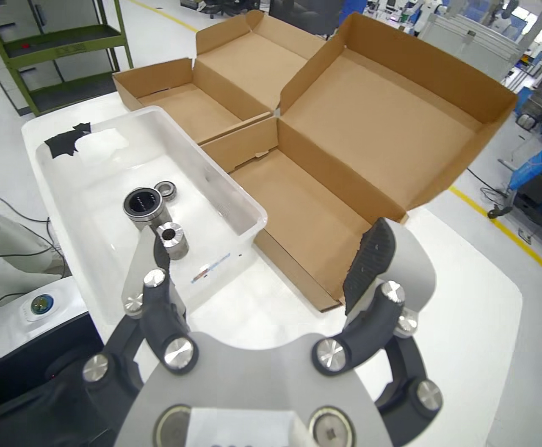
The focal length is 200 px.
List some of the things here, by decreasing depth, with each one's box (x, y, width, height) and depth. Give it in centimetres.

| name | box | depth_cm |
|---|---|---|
| black office chair | [269, 0, 75, 36] | 260.8 |
| open cardboard box | [196, 10, 129, 101] | 53.0 |
| open cardboard box | [113, 58, 159, 86] | 52.2 |
| metal cylindrical part | [155, 181, 22, 20] | 36.6 |
| open cardboard box | [202, 14, 314, 296] | 35.6 |
| translucent plastic bin | [36, 107, 231, 216] | 35.0 |
| metal cylindrical part | [123, 188, 48, 41] | 29.2 |
| metal cylindrical part | [157, 222, 32, 38] | 28.5 |

